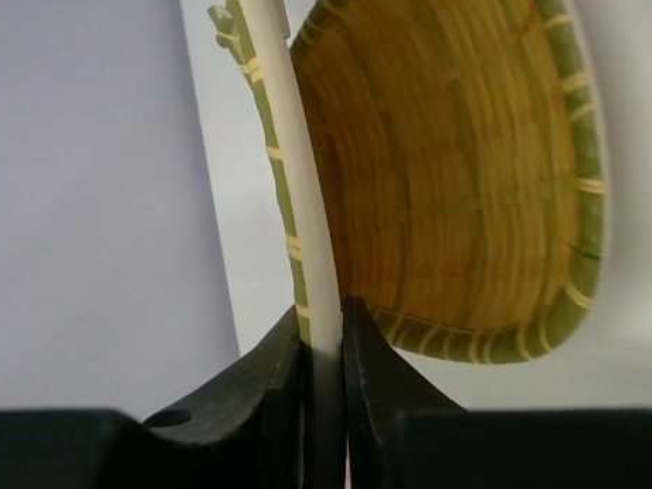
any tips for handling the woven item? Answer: hold it gently by its rim and don't squeeze hard, so the weave doesn't bend or crack.
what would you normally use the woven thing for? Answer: a woven basket like that is usually for holding or carrying light things such as food.
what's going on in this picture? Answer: a dark two-fingered gripper is closed around a pale curved edge, with a woven tan and green basket-like item on a white surface.
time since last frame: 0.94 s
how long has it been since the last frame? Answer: 0.94 s
Can you tell how far the point at pixel (461, 139) is from the camera in centimetres? Leave out the unit. Answer: 22.5
depth from camera for the spot at pixel (549, 482)
(Unit: centimetres) Leave out the unit. Answer: 3.1
